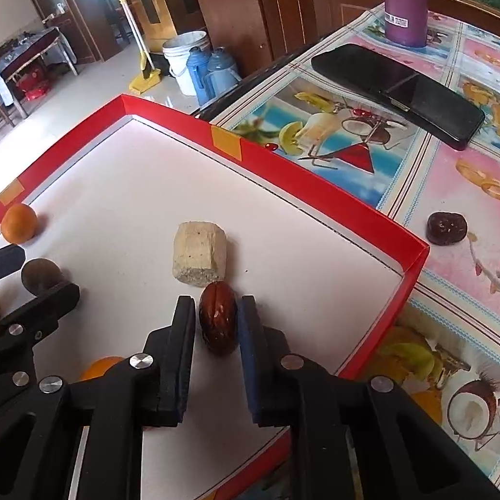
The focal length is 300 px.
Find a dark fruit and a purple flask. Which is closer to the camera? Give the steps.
Dark fruit: pixel (218, 301), depth ≈ 12.0 cm
Purple flask: pixel (403, 15), depth ≈ 24.5 cm
Depths: 12.0 < 24.5
Closer: dark fruit
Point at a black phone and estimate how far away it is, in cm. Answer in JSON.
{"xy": [425, 103], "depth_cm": 18.6}
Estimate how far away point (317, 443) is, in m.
0.05
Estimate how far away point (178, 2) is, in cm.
154.1
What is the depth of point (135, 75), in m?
2.36
